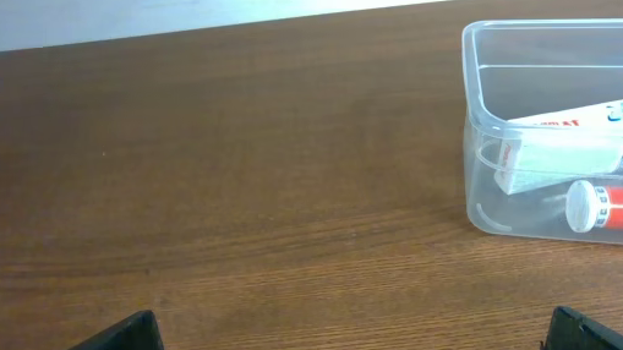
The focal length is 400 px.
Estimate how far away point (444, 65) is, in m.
0.45
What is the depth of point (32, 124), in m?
0.43
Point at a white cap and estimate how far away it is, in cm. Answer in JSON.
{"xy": [583, 203], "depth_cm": 25.3}
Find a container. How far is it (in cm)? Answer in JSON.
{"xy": [545, 66], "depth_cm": 30.2}
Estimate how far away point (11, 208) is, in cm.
33.7
